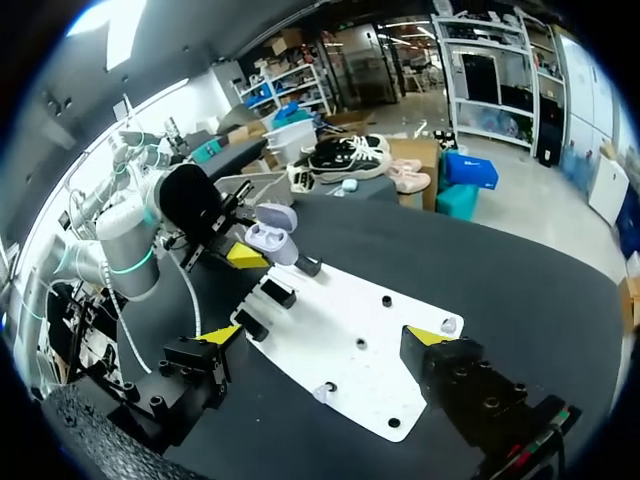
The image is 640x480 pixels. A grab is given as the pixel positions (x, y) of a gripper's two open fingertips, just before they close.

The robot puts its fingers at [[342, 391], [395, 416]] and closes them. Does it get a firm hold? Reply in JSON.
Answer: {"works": false, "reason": "misses"}

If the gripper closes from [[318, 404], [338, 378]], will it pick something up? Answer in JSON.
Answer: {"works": true}

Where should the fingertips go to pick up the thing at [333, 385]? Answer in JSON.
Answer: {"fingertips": [[313, 397], [341, 389]]}

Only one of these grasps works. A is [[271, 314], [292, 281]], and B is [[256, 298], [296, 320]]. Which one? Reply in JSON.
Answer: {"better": "A", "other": "slips"}

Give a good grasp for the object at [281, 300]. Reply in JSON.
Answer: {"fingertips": [[273, 309], [290, 286]]}

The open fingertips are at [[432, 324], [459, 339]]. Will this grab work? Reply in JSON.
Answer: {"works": true}

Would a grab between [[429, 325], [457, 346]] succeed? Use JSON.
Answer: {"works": true}

